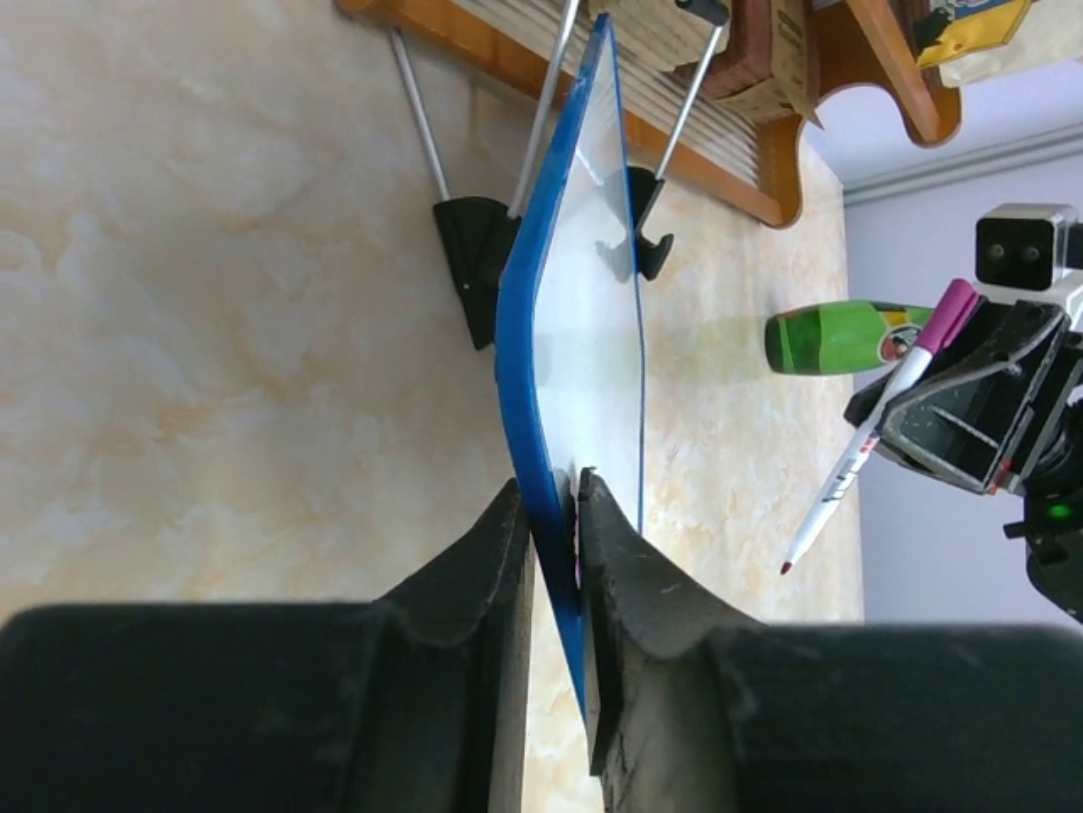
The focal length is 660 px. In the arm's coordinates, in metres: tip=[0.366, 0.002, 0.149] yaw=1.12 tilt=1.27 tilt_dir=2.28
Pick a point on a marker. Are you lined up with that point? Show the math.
Marker: pixel (960, 297)
Where the gripper would land if it went straight down: (259, 508)
Offset right in the image ~ 0.244 m
Offset up in the image ~ 0.104 m
Image right, in the arm's axes = (cos(yaw), sin(yaw)) = (cos(1.12), sin(1.12)) = (0.436, 0.900)
Image up, in the arm's axes = (-sin(yaw), cos(yaw)) = (-0.900, 0.436)
Move = offset right * image right + offset up * image up = 0.244 * (0.436, 0.900) + 0.104 * (-0.900, 0.436) = (0.013, 0.265) m
Target = tip + move = (0.366, 0.002) + (0.013, 0.265) = (0.379, 0.267) m
Distance to move = sqrt(0.013**2 + 0.265**2) = 0.265 m
Lined up (within 0.02 m)? 0.265 >= 0.02, so no
